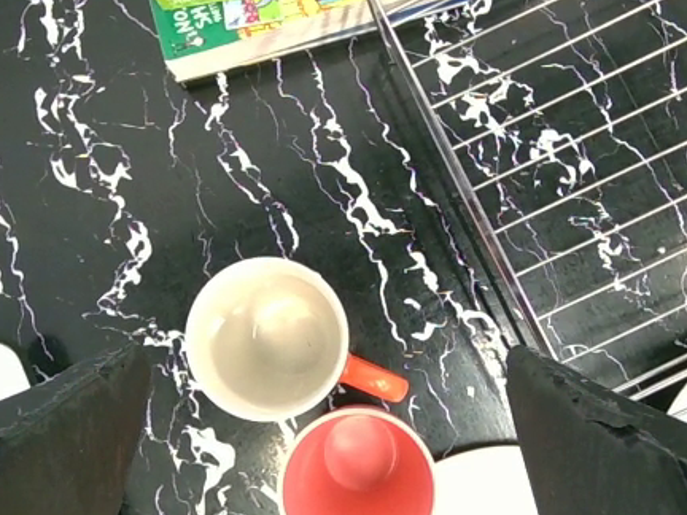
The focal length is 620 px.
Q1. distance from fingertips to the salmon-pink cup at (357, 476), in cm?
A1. About 27.2 cm.

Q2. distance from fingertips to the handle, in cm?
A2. About 17.3 cm.

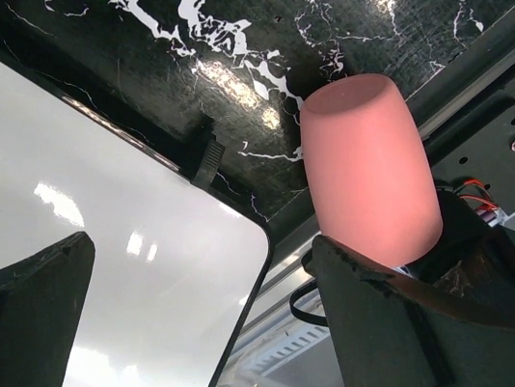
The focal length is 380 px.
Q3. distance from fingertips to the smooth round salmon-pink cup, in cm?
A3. About 11.0 cm.

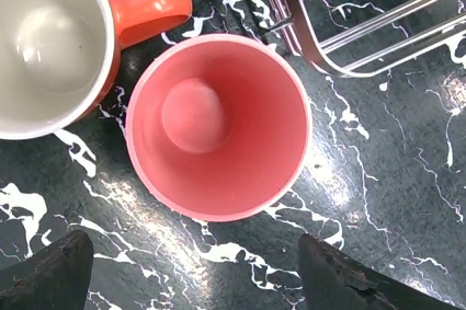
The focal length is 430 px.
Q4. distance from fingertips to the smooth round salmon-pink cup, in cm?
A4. About 14.4 cm.

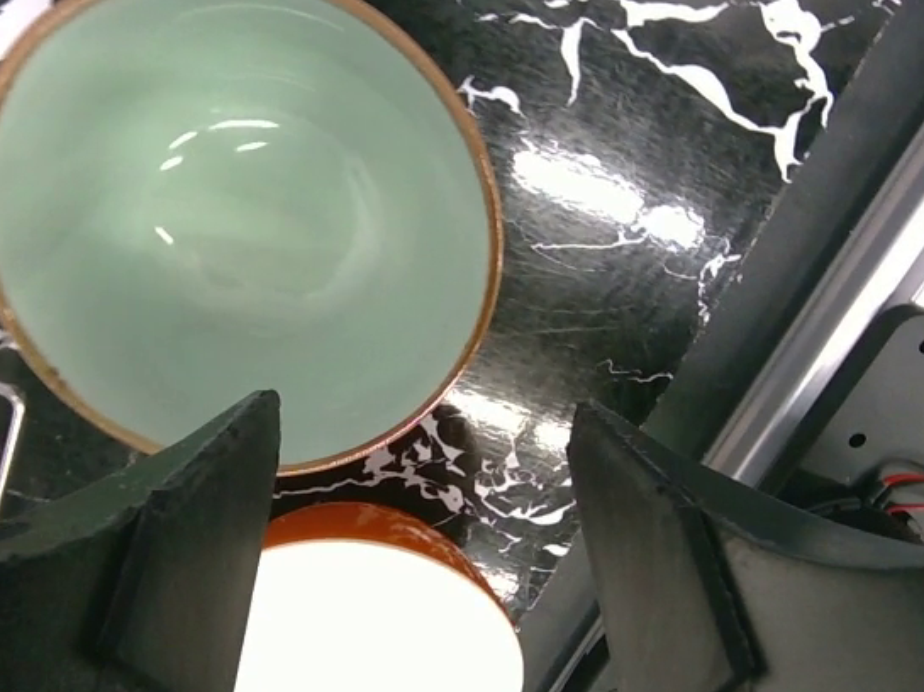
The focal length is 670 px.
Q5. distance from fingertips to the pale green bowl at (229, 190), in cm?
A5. About 9.8 cm.

